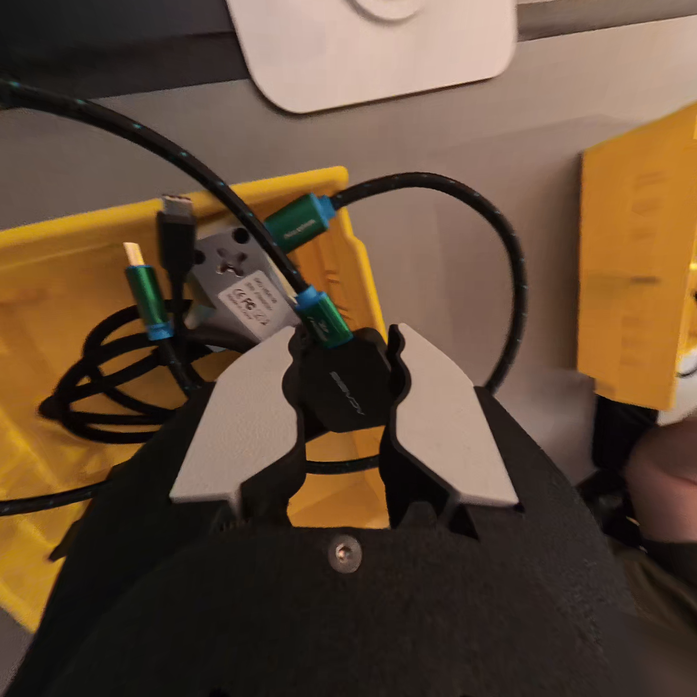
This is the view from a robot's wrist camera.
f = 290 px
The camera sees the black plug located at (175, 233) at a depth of 10cm.
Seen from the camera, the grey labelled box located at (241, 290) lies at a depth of 15cm.
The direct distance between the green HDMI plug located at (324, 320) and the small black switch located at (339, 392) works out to 4cm.
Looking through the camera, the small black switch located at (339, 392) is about 16cm away.
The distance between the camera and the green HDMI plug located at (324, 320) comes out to 14cm.
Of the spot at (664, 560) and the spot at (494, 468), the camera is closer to the spot at (494, 468).
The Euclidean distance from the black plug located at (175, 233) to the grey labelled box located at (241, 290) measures 5cm.
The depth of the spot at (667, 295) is 28cm.
